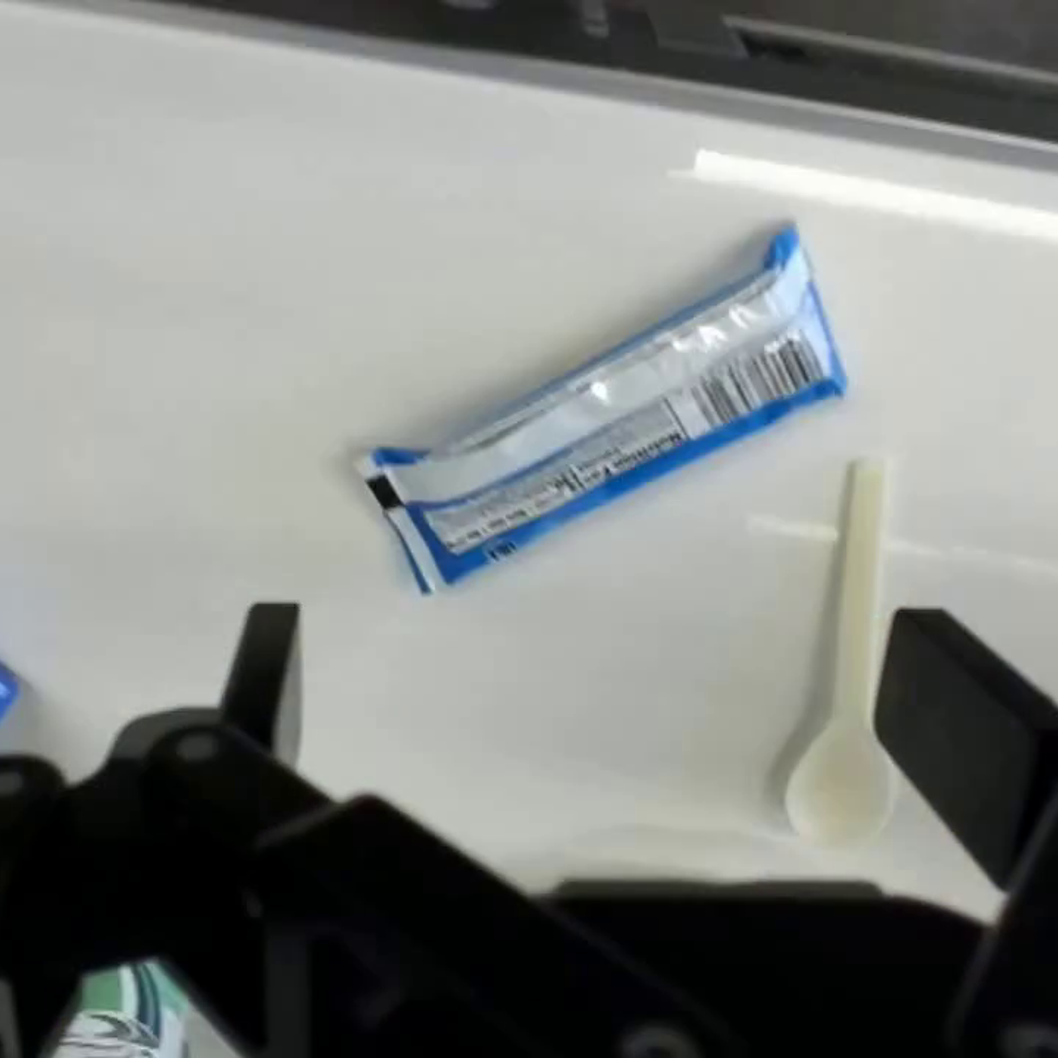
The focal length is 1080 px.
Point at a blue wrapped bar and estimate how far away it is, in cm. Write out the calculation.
Position in the image: (613, 418)
Edge pixels: (392, 531), (822, 303)
Size in pixels = sqrt((822 - 392)^2 + (531 - 303)^2) = 487 px
True size ≈ 13.4 cm
Depth = focal length * true size / size in pixels = 1080 * 13.4 / 487 = 29.7 cm
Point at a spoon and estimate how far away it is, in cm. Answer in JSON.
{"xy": [842, 788], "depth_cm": 37.4}
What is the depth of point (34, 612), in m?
0.358
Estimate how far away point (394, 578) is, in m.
0.342
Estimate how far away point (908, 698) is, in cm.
15.2
